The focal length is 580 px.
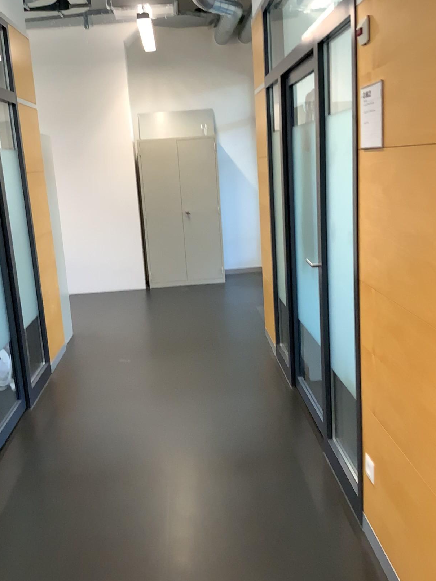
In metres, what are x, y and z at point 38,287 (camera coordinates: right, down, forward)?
(-1.34, -0.02, 4.29)

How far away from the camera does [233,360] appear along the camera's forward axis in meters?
4.59

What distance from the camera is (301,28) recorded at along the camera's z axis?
14.3 feet

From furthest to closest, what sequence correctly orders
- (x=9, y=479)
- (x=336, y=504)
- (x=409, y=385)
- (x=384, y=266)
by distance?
(x=9, y=479), (x=336, y=504), (x=384, y=266), (x=409, y=385)

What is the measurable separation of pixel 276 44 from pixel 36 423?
3.34 m

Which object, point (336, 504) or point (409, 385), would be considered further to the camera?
point (336, 504)

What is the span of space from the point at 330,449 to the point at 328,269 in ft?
3.09

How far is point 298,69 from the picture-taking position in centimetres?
299

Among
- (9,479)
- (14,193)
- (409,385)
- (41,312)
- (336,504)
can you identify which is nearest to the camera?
(409,385)

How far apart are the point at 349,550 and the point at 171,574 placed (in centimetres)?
71

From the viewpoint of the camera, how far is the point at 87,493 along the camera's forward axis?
9.30ft

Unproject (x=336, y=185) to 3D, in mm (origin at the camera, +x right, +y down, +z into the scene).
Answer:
(545, -485, 2657)

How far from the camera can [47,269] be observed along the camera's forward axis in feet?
15.0

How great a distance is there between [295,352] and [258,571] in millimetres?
1848

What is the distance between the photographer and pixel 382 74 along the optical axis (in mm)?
1814

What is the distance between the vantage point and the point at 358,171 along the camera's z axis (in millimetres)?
2156

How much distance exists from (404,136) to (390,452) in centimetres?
109

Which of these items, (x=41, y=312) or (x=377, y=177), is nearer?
(x=377, y=177)

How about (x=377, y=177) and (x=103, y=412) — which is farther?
(x=103, y=412)

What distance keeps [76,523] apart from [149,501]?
343mm

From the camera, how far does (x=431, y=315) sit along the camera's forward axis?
1.64m

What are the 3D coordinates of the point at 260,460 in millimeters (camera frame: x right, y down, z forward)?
(222, 890, 3051)

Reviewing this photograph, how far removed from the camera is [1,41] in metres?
4.03
